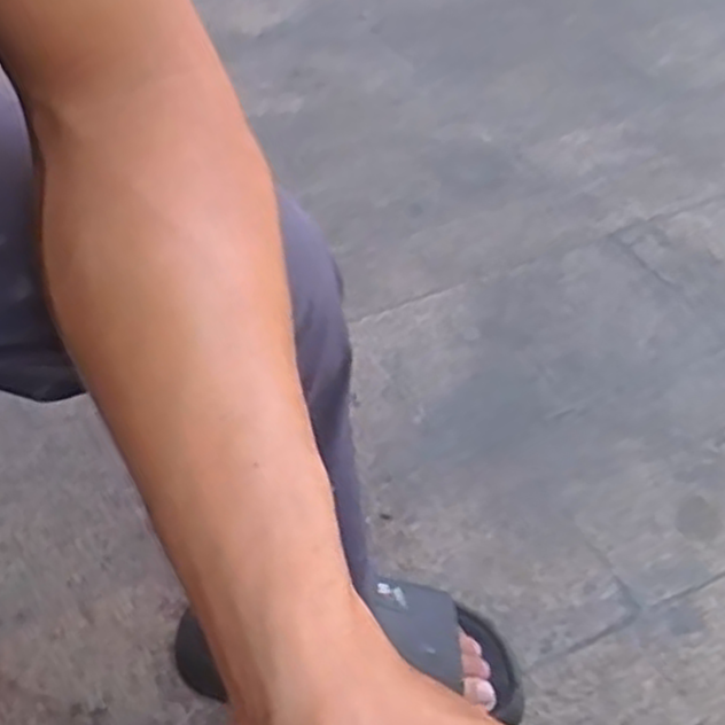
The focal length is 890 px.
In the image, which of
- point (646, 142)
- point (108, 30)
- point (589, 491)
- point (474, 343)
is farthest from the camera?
point (646, 142)

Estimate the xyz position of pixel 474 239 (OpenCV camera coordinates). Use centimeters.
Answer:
(13.1, -14.9, 107.8)

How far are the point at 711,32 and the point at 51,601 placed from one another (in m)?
1.30

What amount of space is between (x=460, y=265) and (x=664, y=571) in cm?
39.9

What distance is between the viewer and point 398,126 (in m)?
1.23

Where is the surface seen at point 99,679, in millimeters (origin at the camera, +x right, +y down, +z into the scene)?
(-208, 250, 691)

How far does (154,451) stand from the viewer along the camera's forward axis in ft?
0.90

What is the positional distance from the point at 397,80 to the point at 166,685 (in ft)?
2.97

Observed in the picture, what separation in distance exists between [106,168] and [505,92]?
110.4cm

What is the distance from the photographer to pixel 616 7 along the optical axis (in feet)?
4.75

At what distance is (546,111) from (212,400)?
3.614 ft

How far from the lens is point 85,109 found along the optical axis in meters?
0.28

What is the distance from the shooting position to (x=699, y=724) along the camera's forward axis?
0.72 m

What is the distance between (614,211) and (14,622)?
83.1 cm

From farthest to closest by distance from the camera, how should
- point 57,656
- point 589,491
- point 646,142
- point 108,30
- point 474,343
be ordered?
1. point 646,142
2. point 474,343
3. point 589,491
4. point 57,656
5. point 108,30

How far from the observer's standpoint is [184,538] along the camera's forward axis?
10.62 inches

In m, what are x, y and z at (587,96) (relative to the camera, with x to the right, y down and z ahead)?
(0.322, -0.386, 1.315)

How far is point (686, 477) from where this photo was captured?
2.884 feet

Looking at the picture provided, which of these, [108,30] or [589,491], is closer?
[108,30]

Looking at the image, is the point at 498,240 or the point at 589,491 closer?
the point at 589,491

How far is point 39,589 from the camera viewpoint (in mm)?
731

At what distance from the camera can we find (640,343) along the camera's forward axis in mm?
983

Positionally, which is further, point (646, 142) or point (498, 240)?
point (646, 142)
